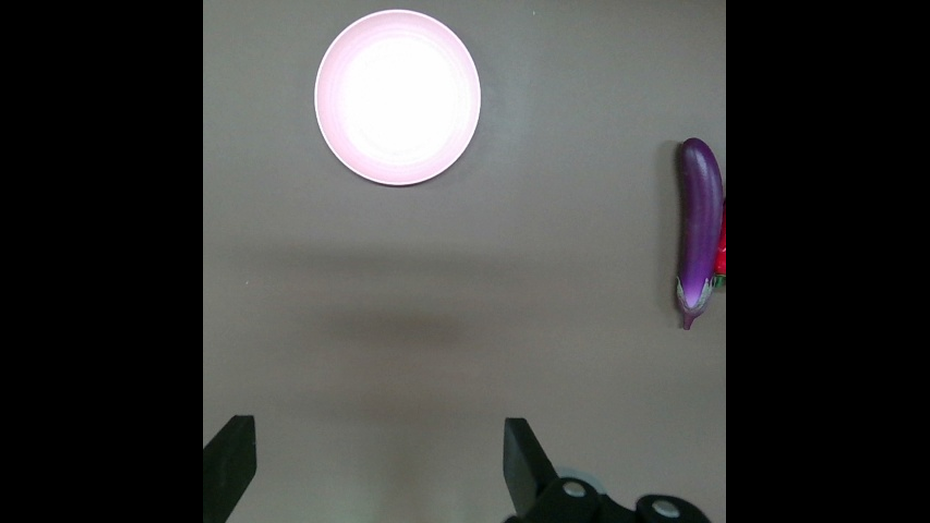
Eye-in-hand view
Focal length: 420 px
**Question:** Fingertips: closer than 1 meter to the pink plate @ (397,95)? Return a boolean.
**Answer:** True

